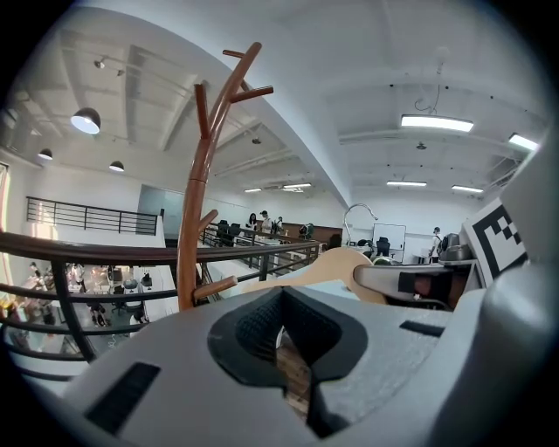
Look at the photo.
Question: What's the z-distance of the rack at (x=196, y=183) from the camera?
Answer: From where the picture was taken, the rack at (x=196, y=183) is about 0.7 ft away.

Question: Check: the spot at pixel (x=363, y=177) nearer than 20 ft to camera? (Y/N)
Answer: Y

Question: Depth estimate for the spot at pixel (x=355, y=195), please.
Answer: In camera coordinates, the spot at pixel (x=355, y=195) has a depth of 16.7 ft.

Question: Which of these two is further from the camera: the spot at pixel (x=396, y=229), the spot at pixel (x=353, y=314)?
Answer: From the camera's viewpoint, the farther of the spot at pixel (x=396, y=229) and the spot at pixel (x=353, y=314) is the spot at pixel (x=396, y=229).

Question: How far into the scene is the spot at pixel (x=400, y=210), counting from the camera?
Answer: Along the camera's viewing axis, the spot at pixel (x=400, y=210) is 13.6 ft out.

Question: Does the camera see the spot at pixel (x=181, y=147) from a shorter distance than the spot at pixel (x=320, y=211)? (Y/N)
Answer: Y

